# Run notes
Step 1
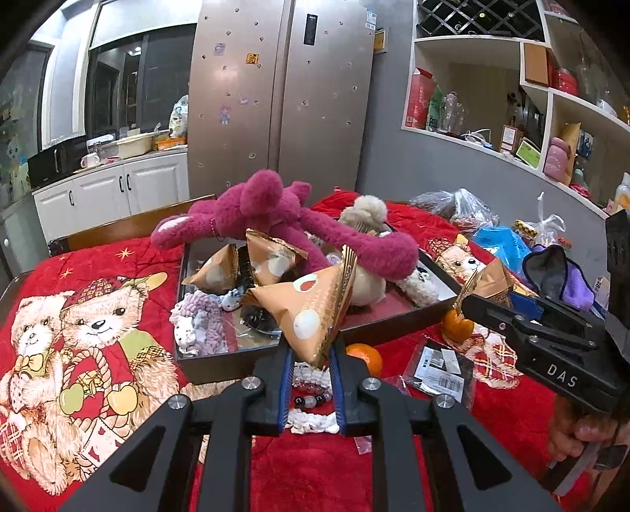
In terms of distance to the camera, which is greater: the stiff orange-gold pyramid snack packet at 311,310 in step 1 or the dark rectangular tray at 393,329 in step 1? dark rectangular tray
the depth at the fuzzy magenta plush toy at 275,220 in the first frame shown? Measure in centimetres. 22.5
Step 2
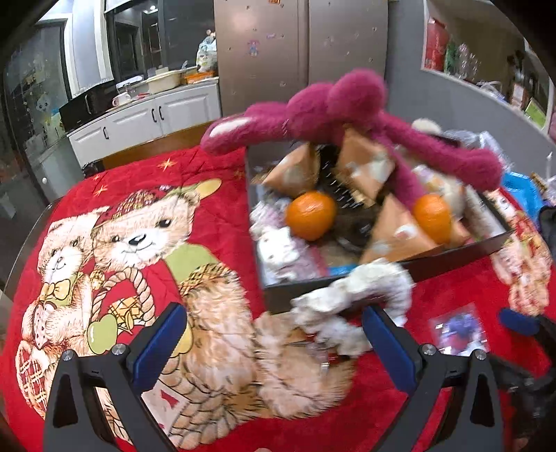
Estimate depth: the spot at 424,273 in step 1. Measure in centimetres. 29.4
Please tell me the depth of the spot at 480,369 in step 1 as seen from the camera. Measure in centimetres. 19.9
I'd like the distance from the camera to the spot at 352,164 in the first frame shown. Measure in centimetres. 123.0
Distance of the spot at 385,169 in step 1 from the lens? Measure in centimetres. 113.9
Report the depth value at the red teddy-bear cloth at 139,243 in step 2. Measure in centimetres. 17.9
